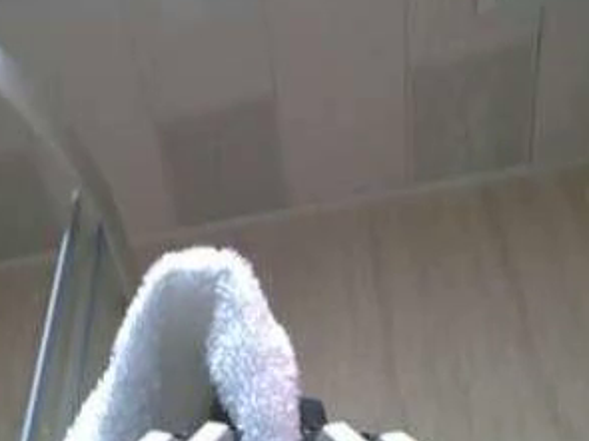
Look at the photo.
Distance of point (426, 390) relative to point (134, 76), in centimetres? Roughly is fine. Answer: around 83 centimetres
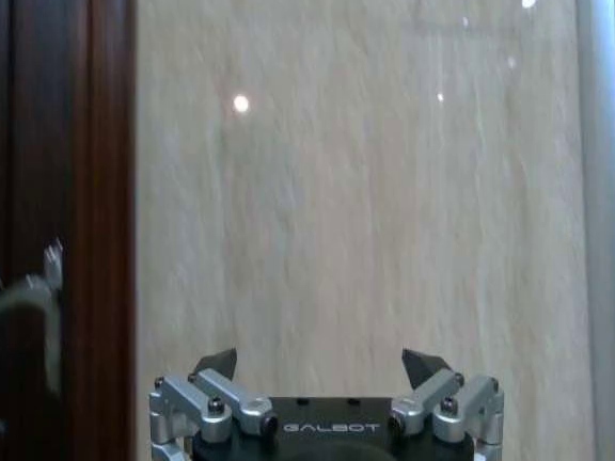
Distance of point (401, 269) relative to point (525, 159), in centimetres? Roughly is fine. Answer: around 19 centimetres
